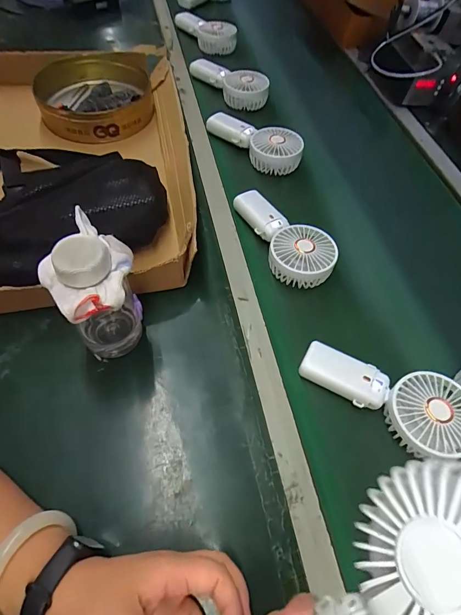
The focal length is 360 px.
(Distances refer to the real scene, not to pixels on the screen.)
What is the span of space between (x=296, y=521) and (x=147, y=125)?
622 mm

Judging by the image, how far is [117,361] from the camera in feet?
1.300

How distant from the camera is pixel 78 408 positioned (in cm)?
36.5

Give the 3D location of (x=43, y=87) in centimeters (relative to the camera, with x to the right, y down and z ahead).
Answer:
(-32.1, -37.9, 61.5)

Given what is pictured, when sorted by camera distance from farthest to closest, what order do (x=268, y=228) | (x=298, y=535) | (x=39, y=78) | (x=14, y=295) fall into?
(x=39, y=78) > (x=268, y=228) > (x=14, y=295) > (x=298, y=535)

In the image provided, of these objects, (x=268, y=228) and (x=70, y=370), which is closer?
(x=70, y=370)

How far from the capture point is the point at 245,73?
690 mm

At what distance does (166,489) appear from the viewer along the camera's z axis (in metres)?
0.335

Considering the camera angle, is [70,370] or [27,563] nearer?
[27,563]

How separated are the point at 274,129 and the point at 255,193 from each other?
147 millimetres

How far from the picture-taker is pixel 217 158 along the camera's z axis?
622 mm

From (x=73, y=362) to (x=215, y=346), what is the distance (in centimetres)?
15.6

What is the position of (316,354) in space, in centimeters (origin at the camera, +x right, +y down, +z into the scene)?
(9.8, 5.4, 40.5)

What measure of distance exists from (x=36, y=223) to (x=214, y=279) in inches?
8.60

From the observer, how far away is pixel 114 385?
0.384 metres

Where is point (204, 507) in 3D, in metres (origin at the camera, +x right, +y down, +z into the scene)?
(-0.024, 0.182, 0.326)

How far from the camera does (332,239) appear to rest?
485 mm

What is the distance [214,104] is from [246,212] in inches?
13.83

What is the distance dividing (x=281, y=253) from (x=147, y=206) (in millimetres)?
184

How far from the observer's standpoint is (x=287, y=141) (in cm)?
59.2

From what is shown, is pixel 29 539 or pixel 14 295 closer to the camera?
pixel 29 539

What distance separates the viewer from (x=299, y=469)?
0.357 m

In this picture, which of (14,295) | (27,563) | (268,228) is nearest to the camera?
(27,563)
